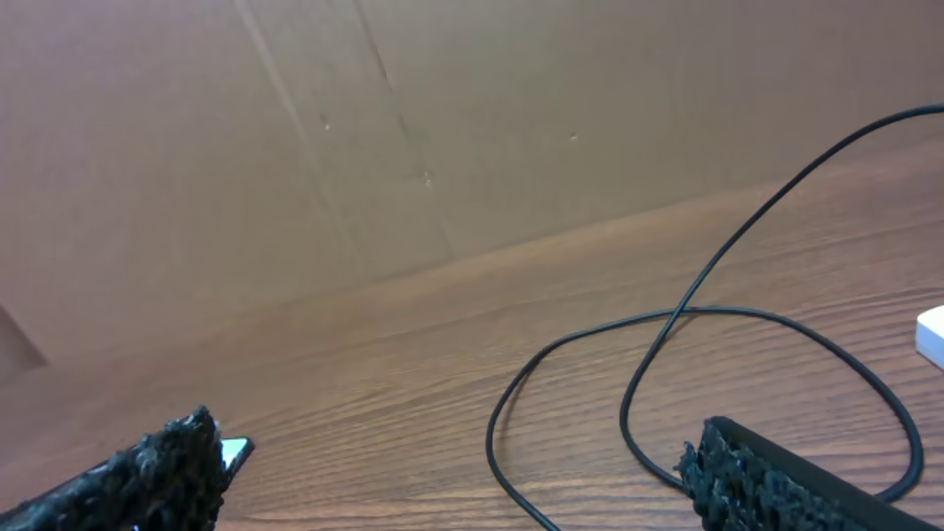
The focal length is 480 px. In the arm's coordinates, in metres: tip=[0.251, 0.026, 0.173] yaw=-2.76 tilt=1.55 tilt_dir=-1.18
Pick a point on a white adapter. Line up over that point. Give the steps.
White adapter: at (929, 332)
Going straight down, the gripper lands: below the picture
Error right in the picture ≈ 0.227 m
Error up in the picture ≈ 0.164 m
Picture right, in the arm's axes = (cos(yaw), sin(yaw)) = (cos(-2.76), sin(-2.76)) = (-0.928, -0.372)
Picture up, in the arm's axes = (-sin(yaw), cos(yaw)) = (0.372, -0.928)
Move = error right · picture right + error up · picture up = 0.227 · (-0.928, -0.372) + 0.164 · (0.372, -0.928) = (-0.150, -0.237) m
New position = tip + move = (0.251, 0.026) + (-0.150, -0.237) = (0.101, -0.211) m
Distance to move = √((-0.150)² + (-0.237)²) = 0.280 m
Lined up to begin with (within 0.02 m)? 0.280 ≥ 0.02, so no
